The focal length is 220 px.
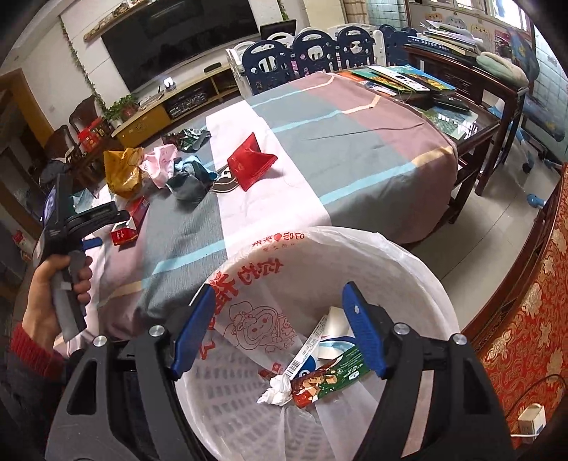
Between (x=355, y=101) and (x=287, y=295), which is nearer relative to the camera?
(x=287, y=295)

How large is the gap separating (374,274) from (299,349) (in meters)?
0.204

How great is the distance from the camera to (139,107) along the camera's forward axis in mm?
1800

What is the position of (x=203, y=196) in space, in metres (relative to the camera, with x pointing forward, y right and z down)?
(0.340, -0.127, -0.055)

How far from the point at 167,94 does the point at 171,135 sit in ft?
6.446

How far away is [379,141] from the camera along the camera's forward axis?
1.019 feet

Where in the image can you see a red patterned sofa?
(525, 319)

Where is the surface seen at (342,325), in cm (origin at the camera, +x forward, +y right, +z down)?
(31.3, 9.6, 15.1)

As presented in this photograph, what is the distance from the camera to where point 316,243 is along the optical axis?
231mm

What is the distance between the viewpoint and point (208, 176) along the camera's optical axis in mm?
341

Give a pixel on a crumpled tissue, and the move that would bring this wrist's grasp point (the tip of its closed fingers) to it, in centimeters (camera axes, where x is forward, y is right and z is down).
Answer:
(279, 388), offset (13.2, -0.4, 19.8)

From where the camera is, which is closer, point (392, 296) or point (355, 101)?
point (392, 296)

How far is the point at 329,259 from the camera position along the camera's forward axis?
242mm

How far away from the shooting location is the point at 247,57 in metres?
1.119

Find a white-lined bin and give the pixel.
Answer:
(401,262)

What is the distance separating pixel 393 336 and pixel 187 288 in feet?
0.779

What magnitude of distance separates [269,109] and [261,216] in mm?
345

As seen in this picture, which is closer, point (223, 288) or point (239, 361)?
point (223, 288)

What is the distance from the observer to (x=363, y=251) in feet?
0.685

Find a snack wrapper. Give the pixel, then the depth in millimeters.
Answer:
[330,379], 258 millimeters

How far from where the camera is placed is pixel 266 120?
439 millimetres
